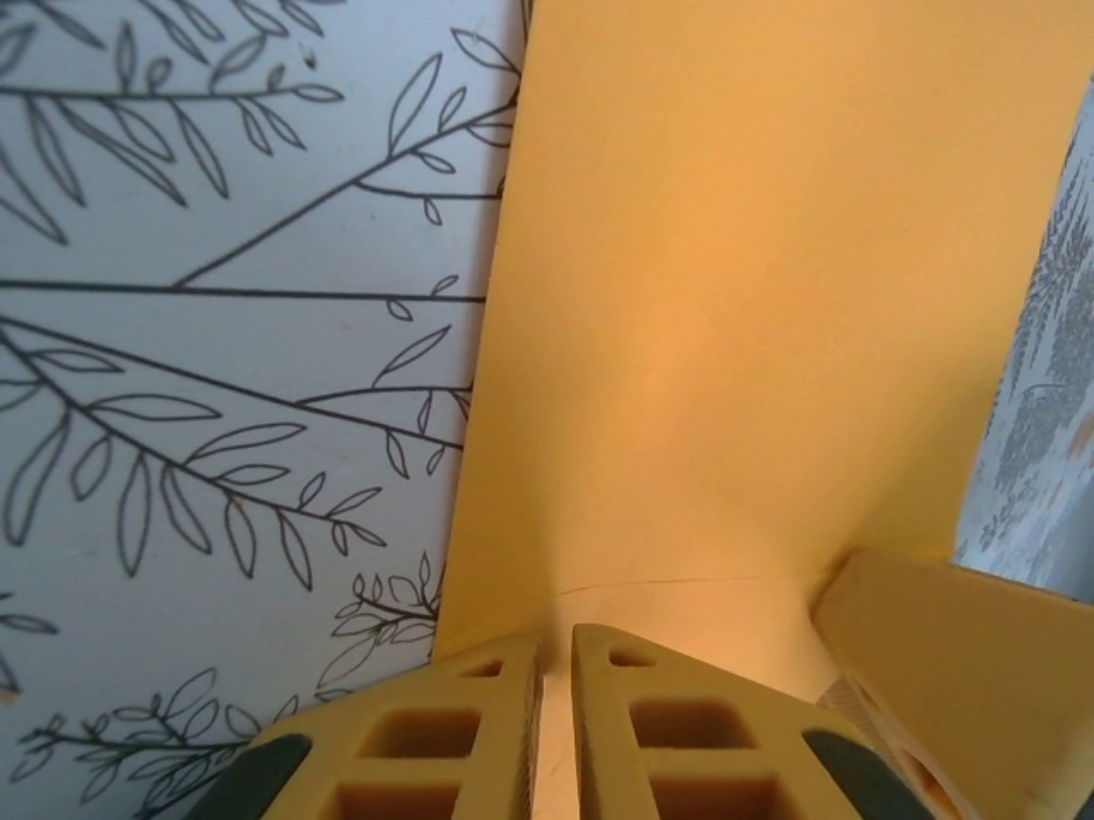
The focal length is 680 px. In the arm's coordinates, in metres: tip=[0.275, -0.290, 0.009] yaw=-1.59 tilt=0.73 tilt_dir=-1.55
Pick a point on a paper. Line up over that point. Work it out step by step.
Paper: at (776, 209)
Where the gripper would land: (553, 660)
Gap right in the image ≈ 0.037 m
Gap up in the image ≈ 0.057 m
Image right, in the arm's axes = (cos(yaw), sin(yaw)) = (cos(-1.59), sin(-1.59)) = (-0.019, -1.000)
Image up, in the arm's axes = (-sin(yaw), cos(yaw)) = (1.000, -0.019)
Move = gap right × image right + gap up × image up = 0.037 × (-0.019, -1.000) + 0.057 × (1.000, -0.019) = (0.056, -0.038) m
New position = tip + move = (0.275, -0.290) + (0.056, -0.038) = (0.331, -0.328) m
Length of the move = √(0.056² + (-0.038)²) = 0.068 m
Lined up before moving (within 0.02 m)? 0.068 ≥ 0.02, so no
